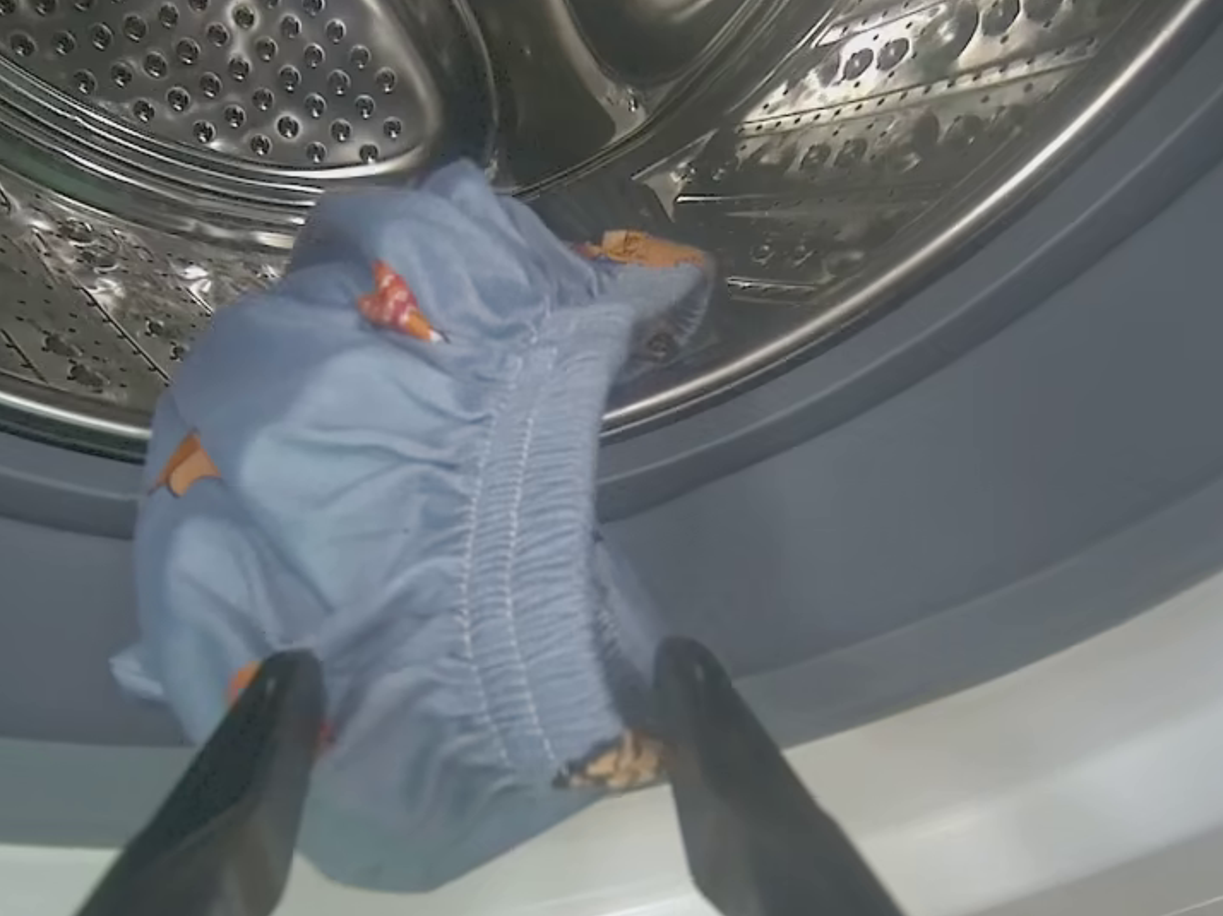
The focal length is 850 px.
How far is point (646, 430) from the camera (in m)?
0.18
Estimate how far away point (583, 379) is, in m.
0.12
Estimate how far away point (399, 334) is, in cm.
12.3
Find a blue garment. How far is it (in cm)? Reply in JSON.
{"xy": [370, 454], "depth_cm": 11.1}
